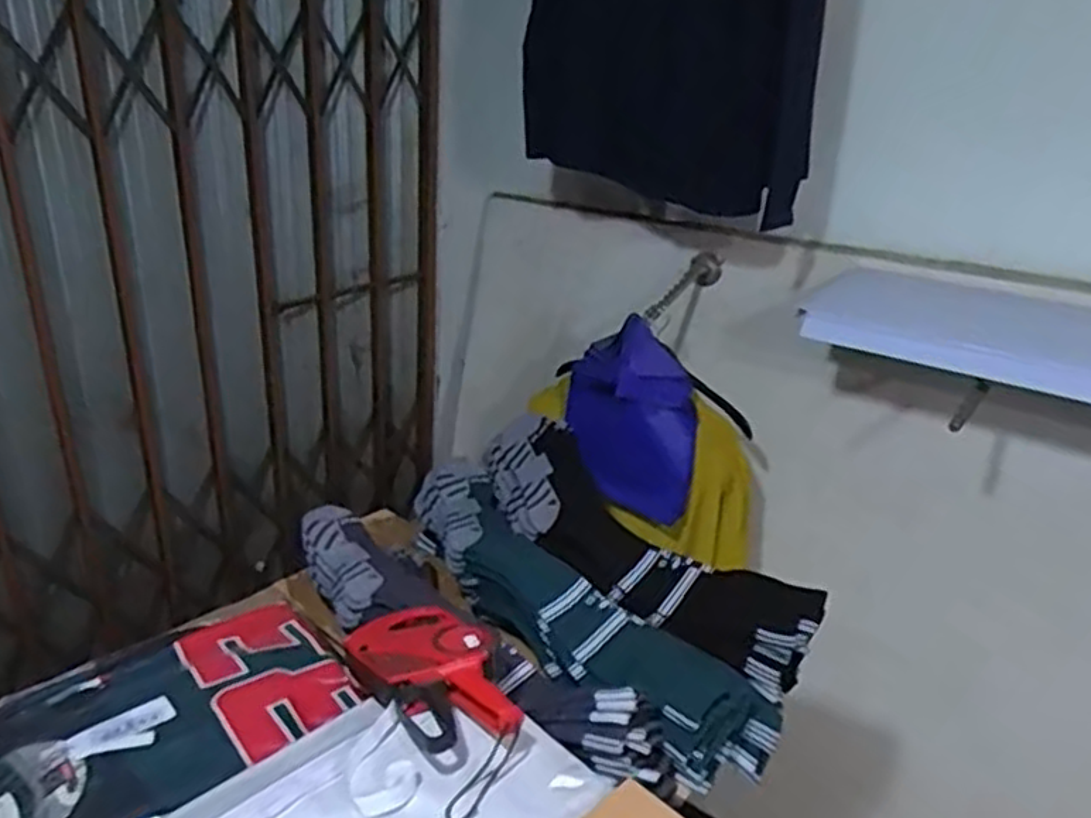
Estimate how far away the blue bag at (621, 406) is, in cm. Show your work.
Endpoints: (633, 313), (633, 514)
Real span ≈ 35.0 cm
Span in pixels = 514 − 313 = 201 px
Focal length ≈ 860 px
Distance from the camera = focal length × real span ÷ span in pixels = 860 × 35.0 ÷ 201 = 149.8 cm
